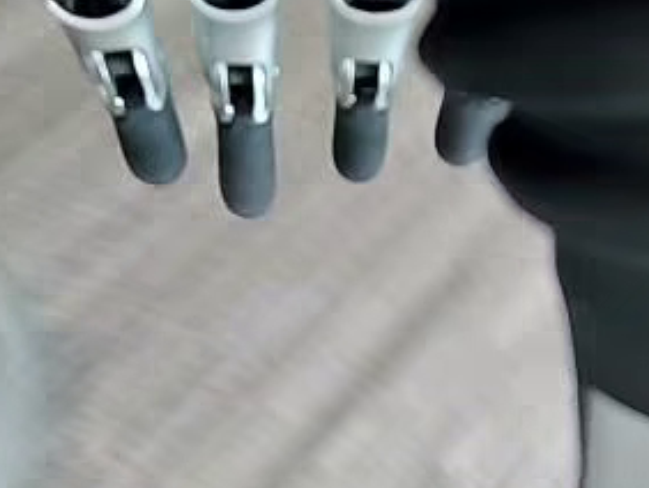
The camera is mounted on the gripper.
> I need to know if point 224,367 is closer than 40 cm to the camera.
no
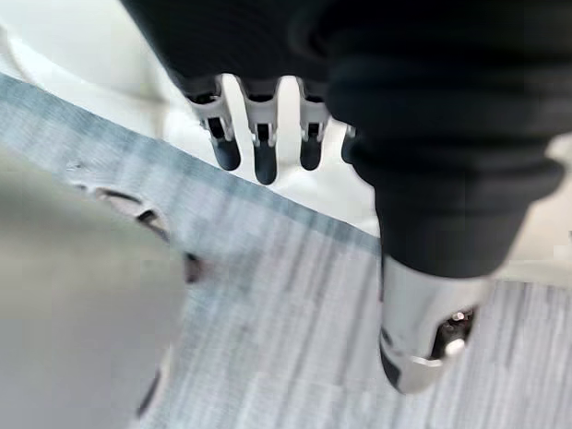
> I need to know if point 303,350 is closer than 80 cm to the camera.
yes
